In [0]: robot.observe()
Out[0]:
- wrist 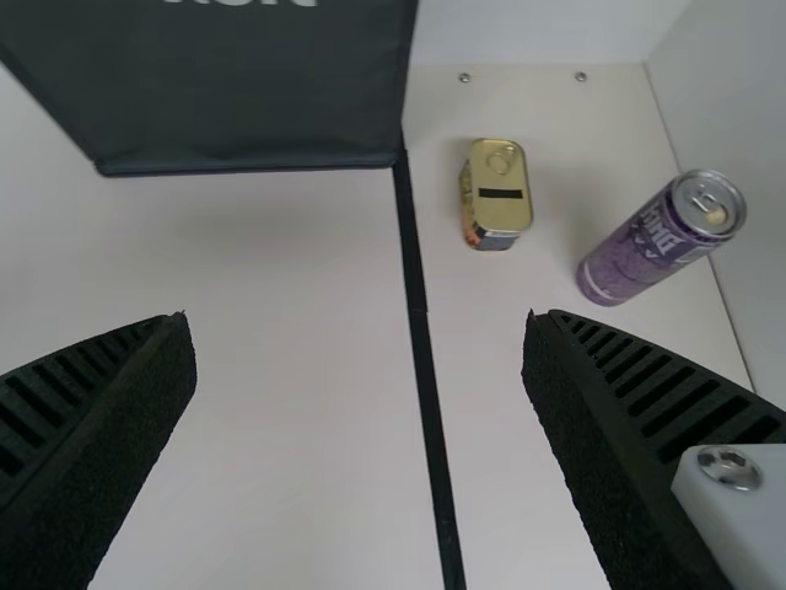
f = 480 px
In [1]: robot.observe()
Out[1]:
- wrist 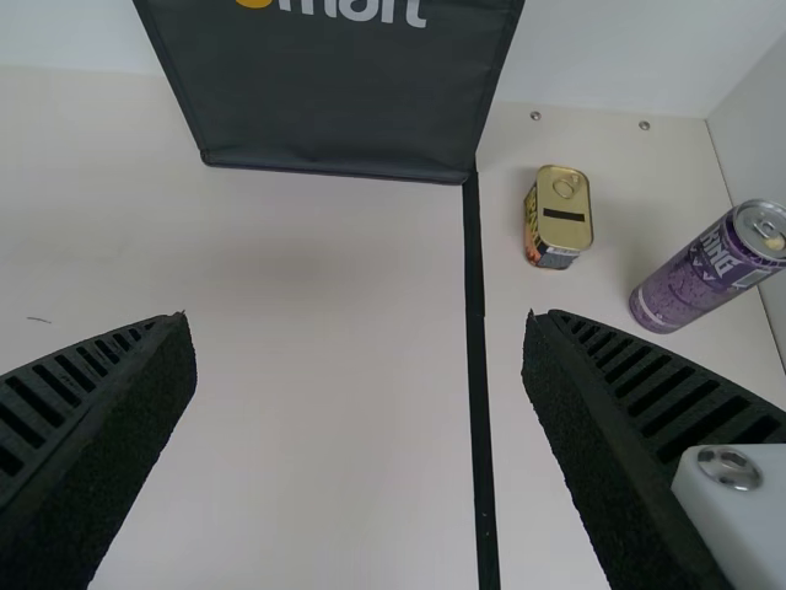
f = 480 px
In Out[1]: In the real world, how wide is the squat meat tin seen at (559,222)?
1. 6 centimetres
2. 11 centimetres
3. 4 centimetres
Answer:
1.
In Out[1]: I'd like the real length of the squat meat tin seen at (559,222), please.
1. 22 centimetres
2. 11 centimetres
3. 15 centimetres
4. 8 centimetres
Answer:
2.
